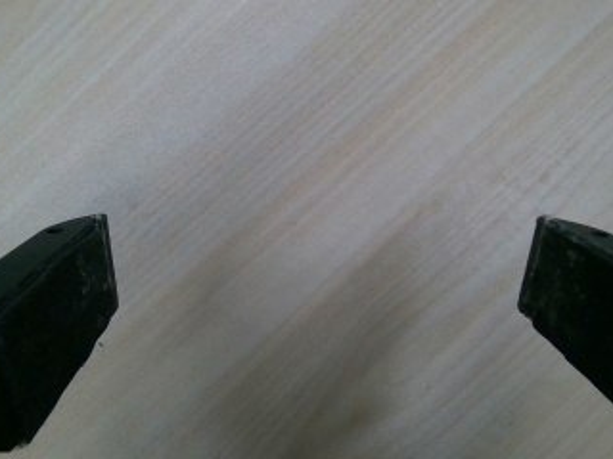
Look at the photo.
Relative to the camera, the surface at (6, 37) sits at a depth of 12.8 centimeters.
The surface at (385, 108) appears at a camera distance of 13.5 centimeters.
The camera is separated from the surface at (361, 295) by 13.0 centimeters.
From where the picture was taken, the surface at (414, 335) is about 13.0 centimeters away.
The distance separating the surface at (361, 295) and the surface at (414, 335) is roughly 2.1 centimeters.
